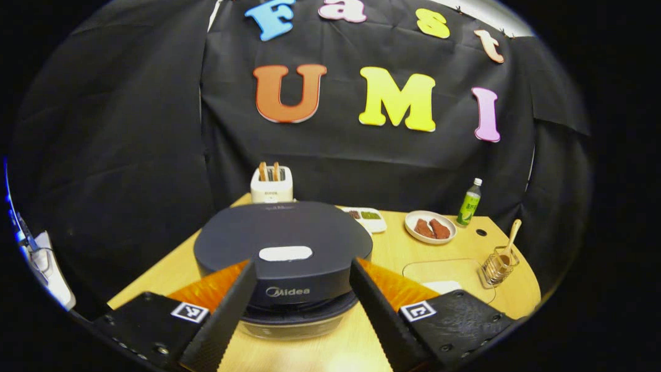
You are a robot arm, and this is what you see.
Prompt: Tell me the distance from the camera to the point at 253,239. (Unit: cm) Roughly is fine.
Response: about 22 centimetres

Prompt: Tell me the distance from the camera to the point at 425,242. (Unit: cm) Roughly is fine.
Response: about 53 centimetres

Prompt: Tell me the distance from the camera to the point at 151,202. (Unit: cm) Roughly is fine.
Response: about 56 centimetres

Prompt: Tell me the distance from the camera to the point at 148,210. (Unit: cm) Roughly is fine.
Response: about 55 centimetres

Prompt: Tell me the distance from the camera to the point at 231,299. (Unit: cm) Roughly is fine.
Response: about 9 centimetres

